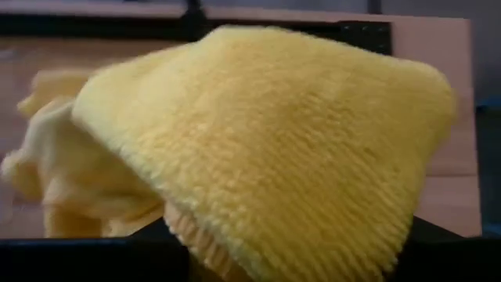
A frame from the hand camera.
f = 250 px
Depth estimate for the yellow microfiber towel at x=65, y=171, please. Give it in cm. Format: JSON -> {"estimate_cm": 16.1}
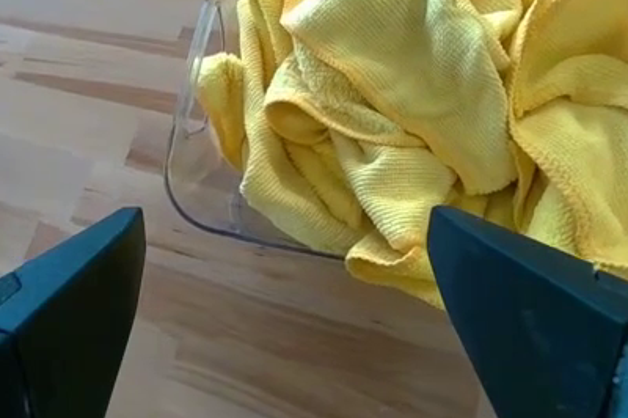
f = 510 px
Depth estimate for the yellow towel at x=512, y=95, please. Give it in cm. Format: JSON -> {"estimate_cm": 21.2}
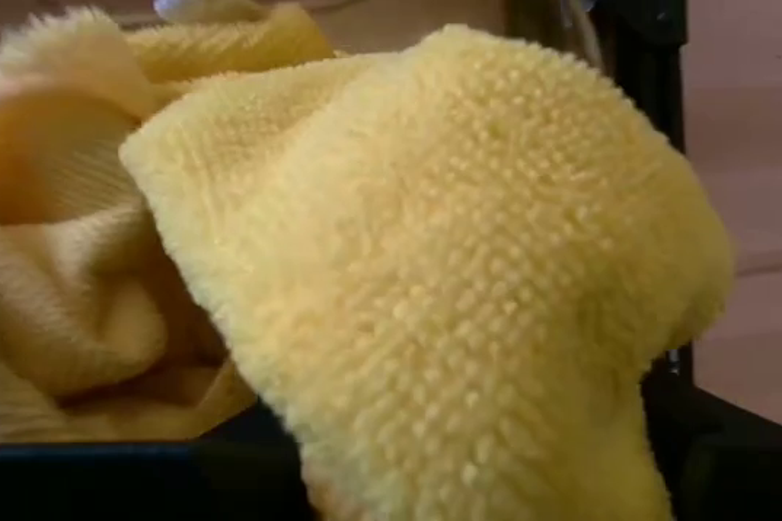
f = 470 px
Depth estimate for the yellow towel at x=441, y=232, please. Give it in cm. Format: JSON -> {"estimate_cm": 6.2}
